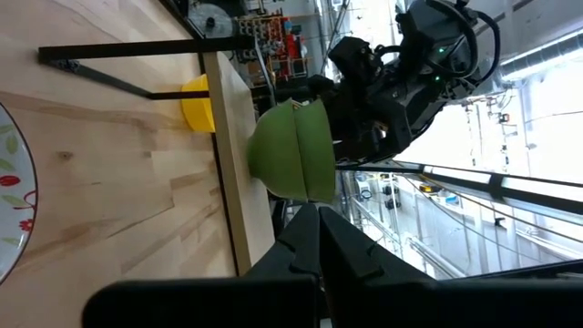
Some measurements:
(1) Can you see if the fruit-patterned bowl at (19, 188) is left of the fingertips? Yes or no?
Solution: Yes.
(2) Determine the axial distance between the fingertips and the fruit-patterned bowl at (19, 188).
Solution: 6.9 centimetres.
